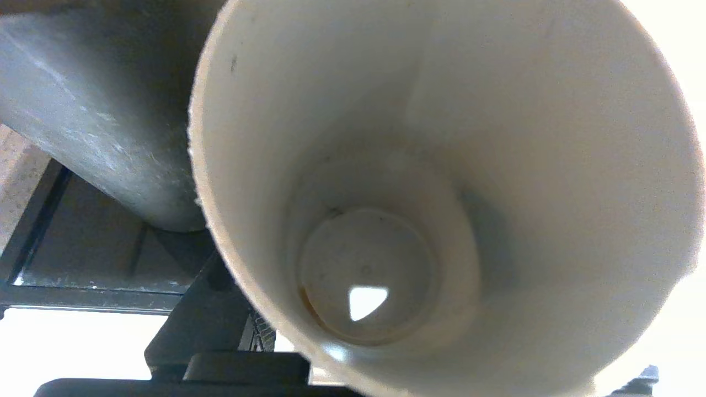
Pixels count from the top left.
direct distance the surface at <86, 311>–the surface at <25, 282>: 3.0 cm
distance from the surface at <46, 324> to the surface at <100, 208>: 5.0 cm
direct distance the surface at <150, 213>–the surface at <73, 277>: 4.8 cm
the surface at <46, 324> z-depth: 13.9 cm
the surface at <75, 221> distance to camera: 15.8 cm
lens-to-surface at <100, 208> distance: 16.2 cm
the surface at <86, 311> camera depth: 14.3 cm
